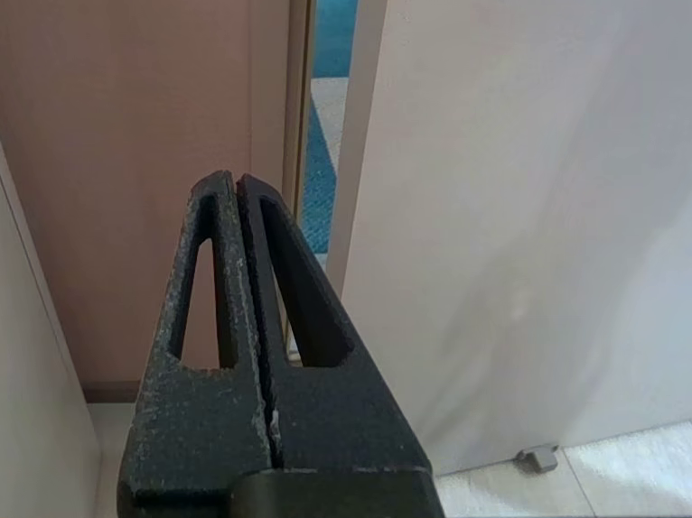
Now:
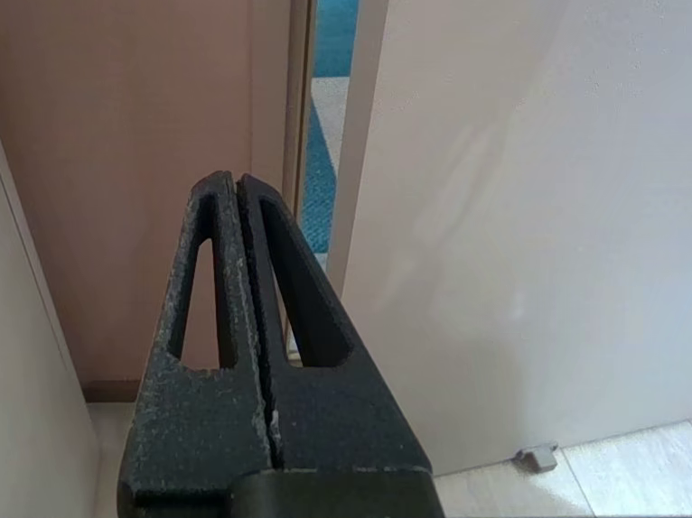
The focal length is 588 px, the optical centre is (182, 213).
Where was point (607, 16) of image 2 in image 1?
[606, 16]
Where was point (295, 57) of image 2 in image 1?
[295, 57]
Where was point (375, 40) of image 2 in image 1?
[374, 40]
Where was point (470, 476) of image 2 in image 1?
[470, 476]
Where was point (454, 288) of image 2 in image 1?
[454, 288]
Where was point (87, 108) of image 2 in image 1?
[86, 109]
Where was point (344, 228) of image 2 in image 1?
[344, 229]
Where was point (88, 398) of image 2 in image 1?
[89, 399]
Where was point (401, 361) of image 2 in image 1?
[401, 361]
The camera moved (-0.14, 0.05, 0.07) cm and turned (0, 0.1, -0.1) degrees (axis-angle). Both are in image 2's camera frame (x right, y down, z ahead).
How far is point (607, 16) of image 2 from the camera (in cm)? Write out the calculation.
In image 1: (606, 16)
Lens distortion: small
Corrected for the turn = (606, 16) rotated by (0, -0.1, 0.1) degrees = (605, 17)
Disparity in x = 605 − 607 = -2 px, too small to triangulate
Estimated depth ≈ 40.8 cm
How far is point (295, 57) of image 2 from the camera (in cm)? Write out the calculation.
In image 1: (295, 57)
Lens distortion: small
Corrected for the turn = (295, 57) rotated by (0, -0.1, 0.1) degrees = (294, 57)
Disparity in x = 294 − 295 = -1 px, too small to triangulate
Estimated depth ≈ 59.5 cm
